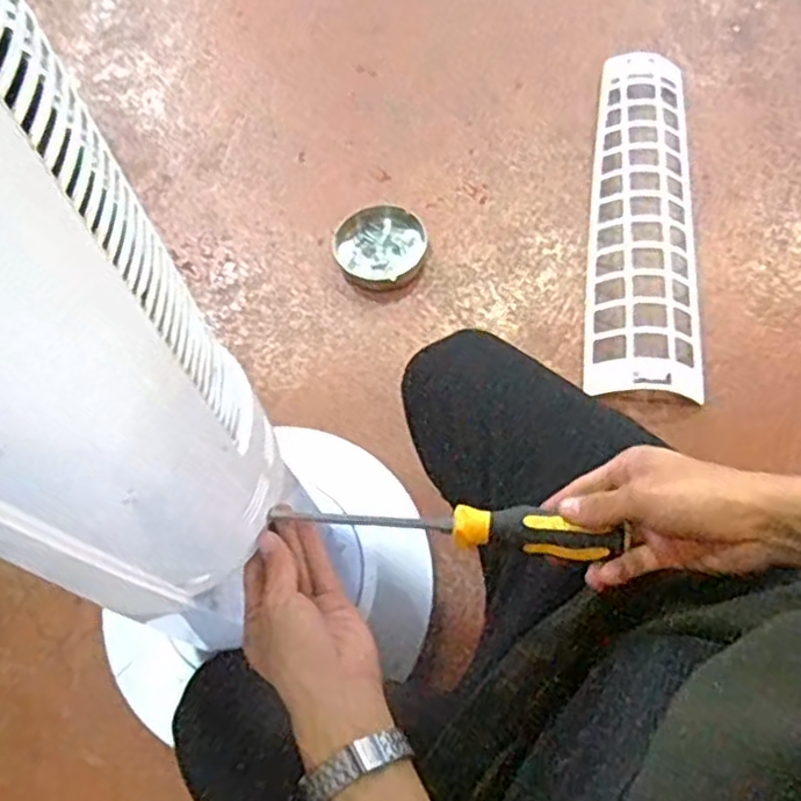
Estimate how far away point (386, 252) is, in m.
0.993
